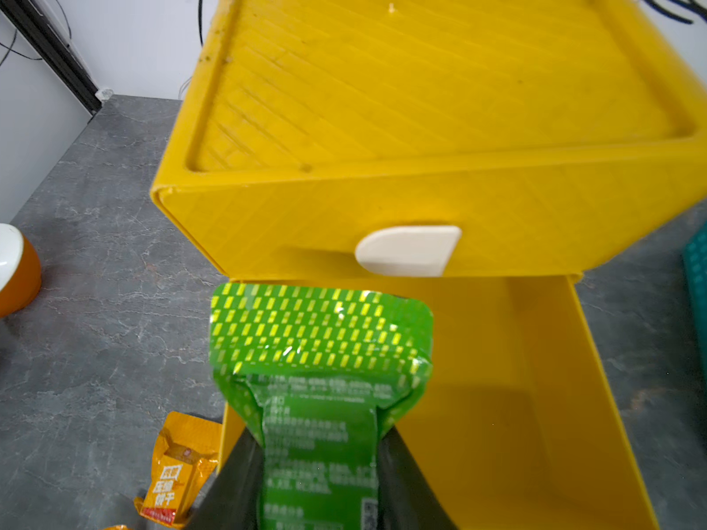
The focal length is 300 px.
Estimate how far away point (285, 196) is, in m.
0.106
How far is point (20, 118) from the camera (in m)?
0.487
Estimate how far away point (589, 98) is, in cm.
9.9
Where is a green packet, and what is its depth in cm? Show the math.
Location: (318, 357)
Endpoints: (231, 406), (409, 409)
Span in pixels = sqrt((409 - 231)^2 + (409 - 406)^2) = 178 px
True span: about 5.1 cm
Distance = focal length * true span / span in pixels = 300 * 5.1 / 178 = 8.6 cm
